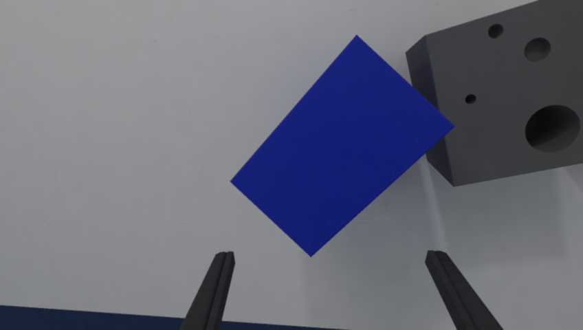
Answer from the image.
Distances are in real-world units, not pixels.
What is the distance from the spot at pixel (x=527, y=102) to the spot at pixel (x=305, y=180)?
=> ~12.6 centimetres
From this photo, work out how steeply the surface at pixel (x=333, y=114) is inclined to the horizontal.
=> ~0 degrees
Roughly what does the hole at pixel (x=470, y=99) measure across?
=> ~0.5 centimetres
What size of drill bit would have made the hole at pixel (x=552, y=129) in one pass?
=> ~2.5 centimetres
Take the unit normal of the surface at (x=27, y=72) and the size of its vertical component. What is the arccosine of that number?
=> ~0 degrees
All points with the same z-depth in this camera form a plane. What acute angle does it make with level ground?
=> ~18 degrees
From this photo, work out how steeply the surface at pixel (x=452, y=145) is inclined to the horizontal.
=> ~0 degrees
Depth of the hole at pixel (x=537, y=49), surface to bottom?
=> ~0.6 centimetres
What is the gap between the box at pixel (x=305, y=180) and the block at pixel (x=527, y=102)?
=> ~0.7 centimetres
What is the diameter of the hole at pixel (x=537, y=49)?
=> ~1.2 centimetres
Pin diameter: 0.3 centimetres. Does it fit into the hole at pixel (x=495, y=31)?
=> yes
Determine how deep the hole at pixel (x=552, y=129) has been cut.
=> ~4.1 centimetres
